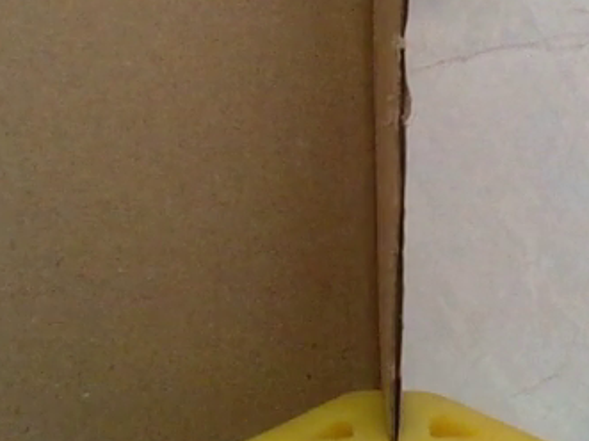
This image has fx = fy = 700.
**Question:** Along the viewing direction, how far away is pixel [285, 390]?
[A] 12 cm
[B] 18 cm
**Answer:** A

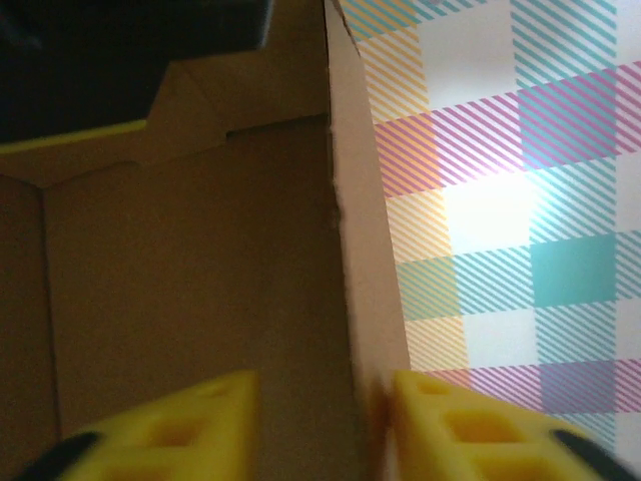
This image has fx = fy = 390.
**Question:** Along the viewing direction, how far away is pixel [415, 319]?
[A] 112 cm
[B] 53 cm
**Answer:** B

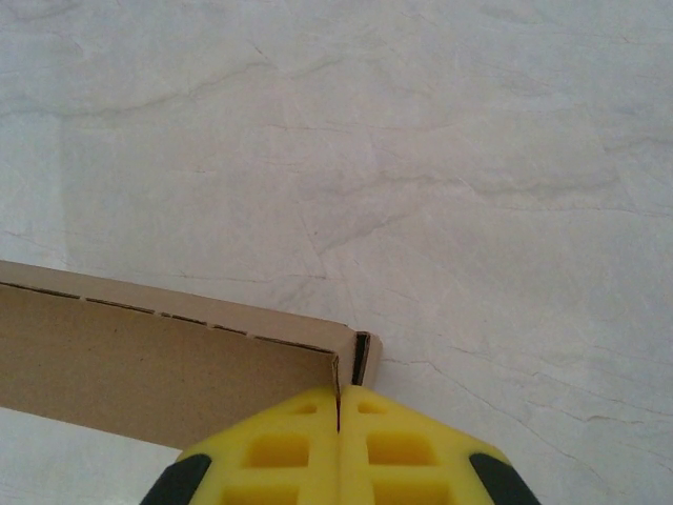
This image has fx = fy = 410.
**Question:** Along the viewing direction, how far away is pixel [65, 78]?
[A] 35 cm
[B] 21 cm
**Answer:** A

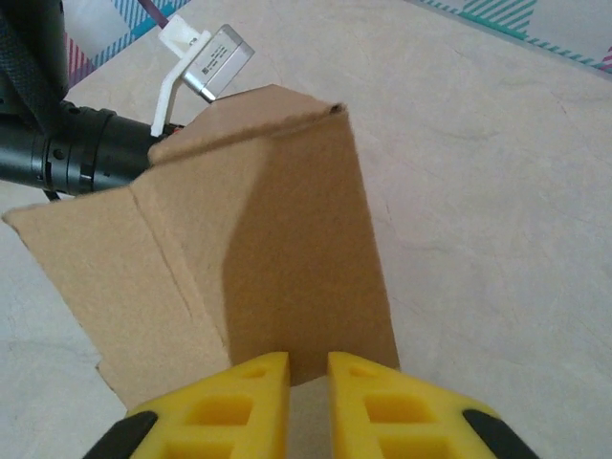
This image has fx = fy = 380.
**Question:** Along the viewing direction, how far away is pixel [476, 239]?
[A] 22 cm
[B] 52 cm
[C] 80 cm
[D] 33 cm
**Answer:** D

